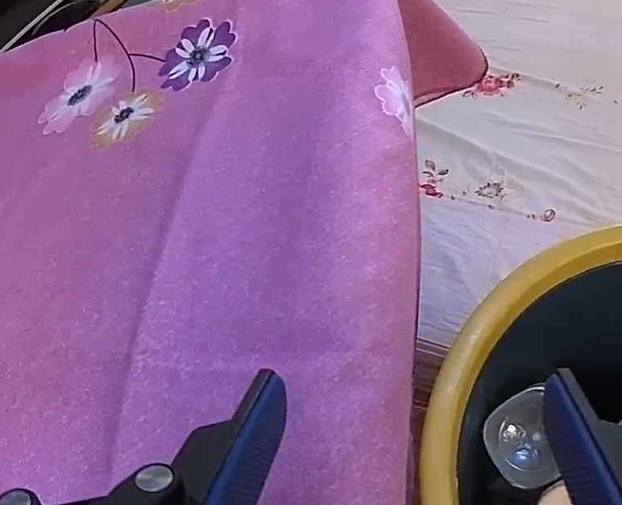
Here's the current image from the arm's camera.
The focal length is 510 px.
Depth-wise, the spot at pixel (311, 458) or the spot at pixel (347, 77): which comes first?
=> the spot at pixel (311, 458)
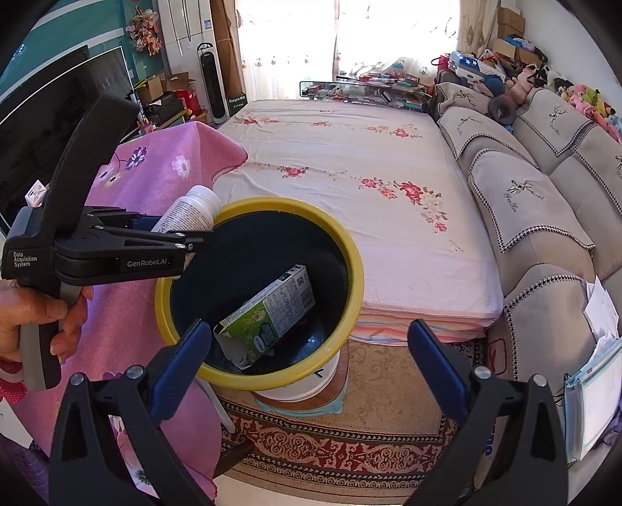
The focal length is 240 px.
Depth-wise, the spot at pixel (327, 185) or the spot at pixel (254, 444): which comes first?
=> the spot at pixel (254, 444)
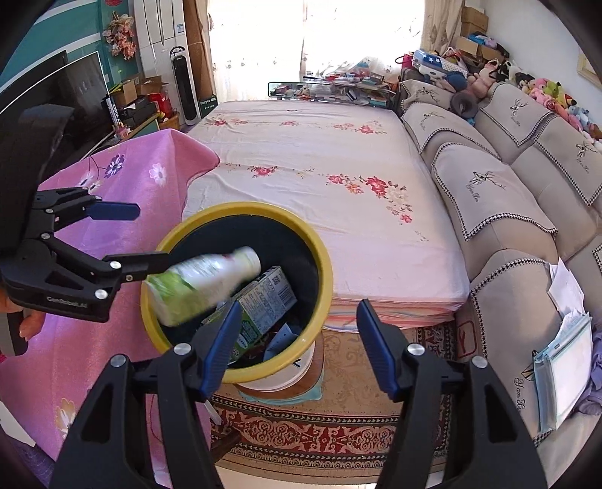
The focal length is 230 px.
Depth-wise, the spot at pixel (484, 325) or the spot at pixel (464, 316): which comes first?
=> the spot at pixel (484, 325)
